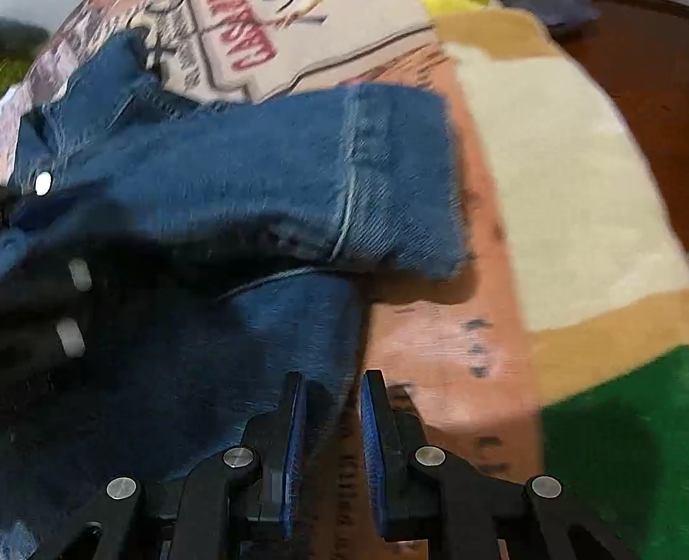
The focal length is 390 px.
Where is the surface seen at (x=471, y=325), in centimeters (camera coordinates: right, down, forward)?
(4.8, 1.7, 14.1)

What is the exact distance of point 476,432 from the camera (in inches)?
4.88

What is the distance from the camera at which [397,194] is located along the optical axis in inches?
5.32

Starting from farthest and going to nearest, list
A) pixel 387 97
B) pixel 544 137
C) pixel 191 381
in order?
1. pixel 544 137
2. pixel 387 97
3. pixel 191 381

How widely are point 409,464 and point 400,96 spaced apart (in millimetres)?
139

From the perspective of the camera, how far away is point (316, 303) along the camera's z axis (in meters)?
0.14

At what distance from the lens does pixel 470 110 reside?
0.622 feet

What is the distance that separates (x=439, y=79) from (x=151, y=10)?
0.35m

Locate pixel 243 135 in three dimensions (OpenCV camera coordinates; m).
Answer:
(-0.041, -0.058, 0.145)

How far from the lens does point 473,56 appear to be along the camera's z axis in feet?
0.70

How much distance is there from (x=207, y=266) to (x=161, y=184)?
38 mm

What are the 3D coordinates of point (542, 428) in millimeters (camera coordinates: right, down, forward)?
(71, 52, 118)

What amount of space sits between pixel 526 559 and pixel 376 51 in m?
0.28

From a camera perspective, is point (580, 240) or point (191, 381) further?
point (580, 240)

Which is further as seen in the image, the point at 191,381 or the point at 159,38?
the point at 159,38

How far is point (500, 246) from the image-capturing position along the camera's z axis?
0.502 ft

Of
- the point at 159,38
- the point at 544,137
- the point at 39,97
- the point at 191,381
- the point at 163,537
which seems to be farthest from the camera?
the point at 39,97

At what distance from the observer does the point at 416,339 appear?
0.15 meters

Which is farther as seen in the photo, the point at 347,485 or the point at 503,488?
the point at 347,485

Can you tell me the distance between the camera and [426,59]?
21.7 cm

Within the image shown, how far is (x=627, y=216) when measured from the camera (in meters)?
0.15

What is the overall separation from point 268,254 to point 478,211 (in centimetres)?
9.3
